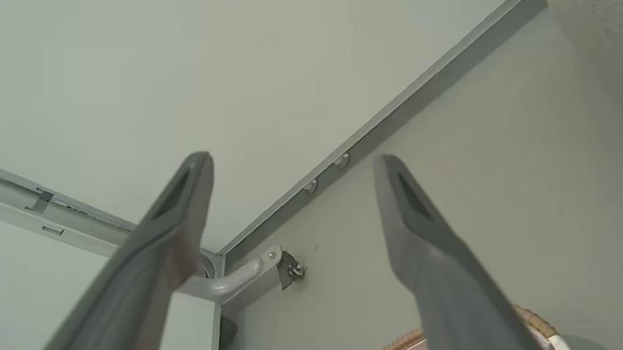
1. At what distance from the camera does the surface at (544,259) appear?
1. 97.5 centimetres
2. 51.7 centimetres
2
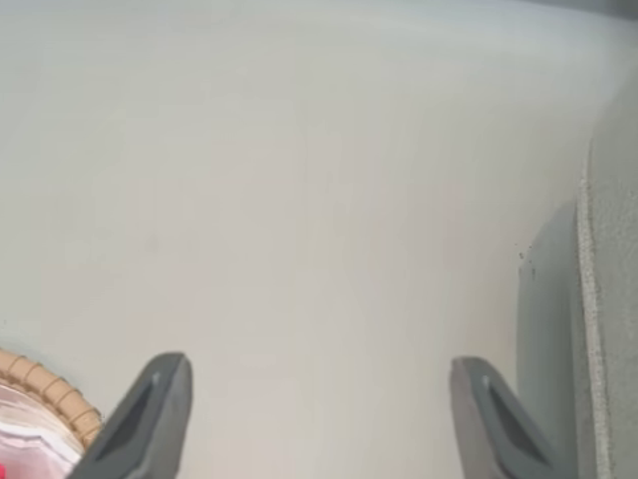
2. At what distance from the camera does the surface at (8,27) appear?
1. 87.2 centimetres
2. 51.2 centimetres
2
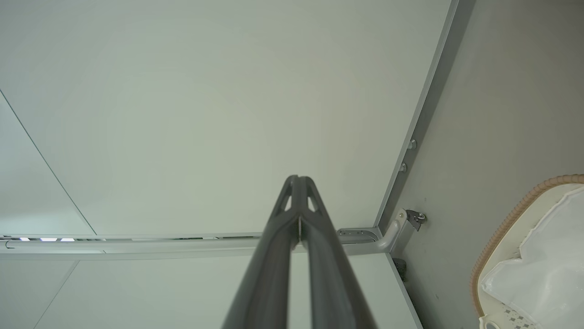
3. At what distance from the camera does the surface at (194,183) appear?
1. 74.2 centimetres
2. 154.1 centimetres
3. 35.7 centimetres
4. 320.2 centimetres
1
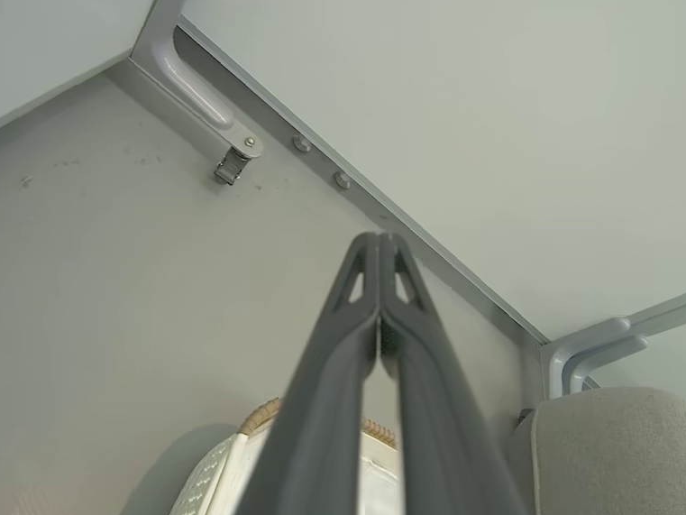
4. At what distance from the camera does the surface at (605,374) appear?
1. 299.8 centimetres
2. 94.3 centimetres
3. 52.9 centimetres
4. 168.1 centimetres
2
